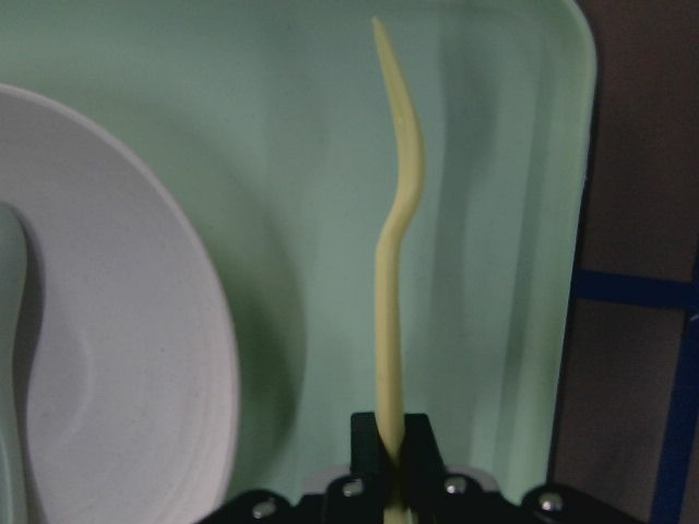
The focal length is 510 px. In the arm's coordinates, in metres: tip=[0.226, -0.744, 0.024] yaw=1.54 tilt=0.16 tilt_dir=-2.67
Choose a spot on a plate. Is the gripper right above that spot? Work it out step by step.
Plate: pixel (127, 365)
Spot straight below the gripper: (389, 446)
Offset right in the image ≈ -0.092 m
Offset up in the image ≈ 0.024 m
Image right, in the arm's axes = (cos(yaw), sin(yaw)) = (cos(1.54), sin(1.54)) = (0.031, 1.000)
Image up, in the arm's axes = (-sin(yaw), cos(yaw)) = (-1.000, 0.031)
Move = offset right × image right + offset up × image up = -0.092 × (0.031, 1.000) + 0.024 × (-1.000, 0.031) = (-0.027, -0.091) m
Goal = tip + move = (0.226, -0.744) + (-0.027, -0.091) = (0.199, -0.835) m
Length of the move = √((-0.027)² + (-0.091)²) = 0.095 m
Lined up (within 0.02 m)? 0.095 ≥ 0.02, so no
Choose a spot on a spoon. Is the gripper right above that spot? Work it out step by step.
Spoon: pixel (13, 248)
Spot straight below the gripper: (389, 446)
Offset right in the image ≈ -0.127 m
Offset up in the image ≈ 0.065 m
Image right, in the arm's axes = (cos(yaw), sin(yaw)) = (cos(1.54), sin(1.54)) = (0.031, 1.000)
Image up, in the arm's axes = (-sin(yaw), cos(yaw)) = (-1.000, 0.031)
Move = offset right × image right + offset up × image up = -0.127 × (0.031, 1.000) + 0.065 × (-1.000, 0.031) = (-0.069, -0.125) m
Goal = tip + move = (0.226, -0.744) + (-0.069, -0.125) = (0.157, -0.869) m
Length of the move = √((-0.069)² + (-0.125)²) = 0.143 m
Lined up (within 0.02 m)? 0.143 ≥ 0.02, so no
